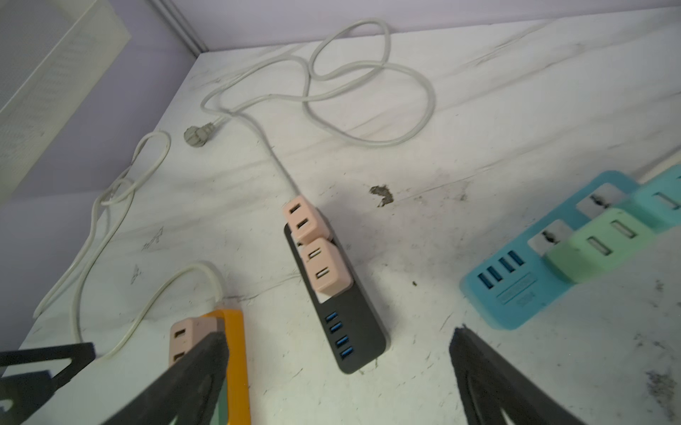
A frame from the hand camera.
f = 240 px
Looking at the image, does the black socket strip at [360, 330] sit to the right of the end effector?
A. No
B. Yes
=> B
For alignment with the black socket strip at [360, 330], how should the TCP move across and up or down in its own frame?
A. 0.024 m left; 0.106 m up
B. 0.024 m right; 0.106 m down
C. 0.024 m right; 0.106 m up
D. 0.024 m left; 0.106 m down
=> B
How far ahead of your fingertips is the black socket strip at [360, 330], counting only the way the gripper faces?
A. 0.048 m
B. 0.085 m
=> B
